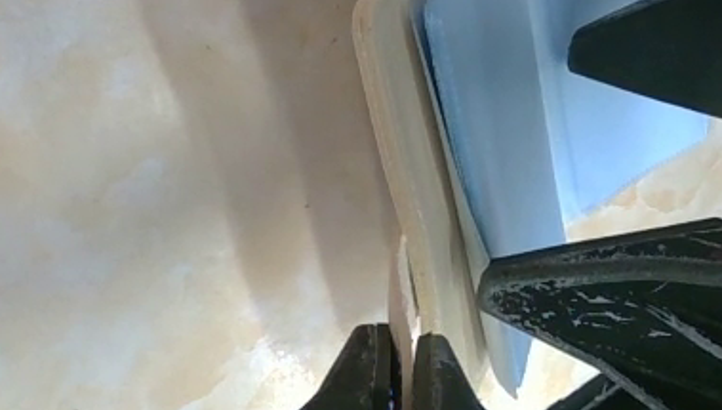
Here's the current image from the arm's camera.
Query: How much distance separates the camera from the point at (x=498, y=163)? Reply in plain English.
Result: Roughly 182 mm from the viewpoint.
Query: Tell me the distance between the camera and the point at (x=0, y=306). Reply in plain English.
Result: About 158 mm.
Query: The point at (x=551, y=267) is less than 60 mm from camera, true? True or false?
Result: false
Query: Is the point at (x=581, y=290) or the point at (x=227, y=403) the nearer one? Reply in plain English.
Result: Going with the point at (x=581, y=290).
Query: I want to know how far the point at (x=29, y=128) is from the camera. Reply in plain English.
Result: 152 mm or so.
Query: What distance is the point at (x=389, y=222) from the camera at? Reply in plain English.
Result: Approximately 208 mm.
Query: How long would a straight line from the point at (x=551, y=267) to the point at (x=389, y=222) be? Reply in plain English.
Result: The distance is about 67 mm.
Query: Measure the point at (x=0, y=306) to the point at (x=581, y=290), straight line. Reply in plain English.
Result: Somewhere around 109 mm.
